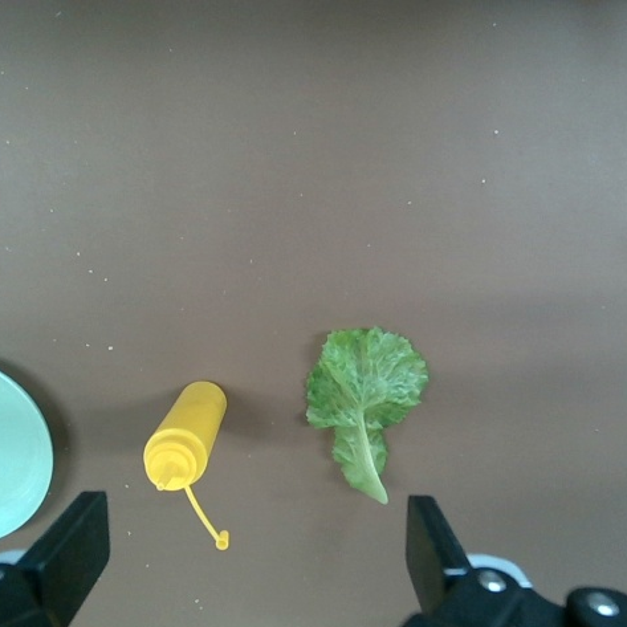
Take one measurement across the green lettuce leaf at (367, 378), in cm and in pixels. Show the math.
Actual span ≈ 13.9 cm
Edges: (339, 463), (384, 331)
Span in the image = √((384 − 339)² + (463 − 331)²) = 139 px
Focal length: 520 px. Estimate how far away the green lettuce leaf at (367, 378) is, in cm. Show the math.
Distance = focal length × actual span / span in the image = 520 × 13.9 / 139 = 52.0 cm
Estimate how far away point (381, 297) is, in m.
0.503
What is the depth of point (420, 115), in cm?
47.3
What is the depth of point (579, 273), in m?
0.501
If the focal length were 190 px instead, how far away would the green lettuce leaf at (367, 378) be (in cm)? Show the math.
Distance = focal length × actual span / span in the image = 190 × 13.9 / 139 = 19.0 cm
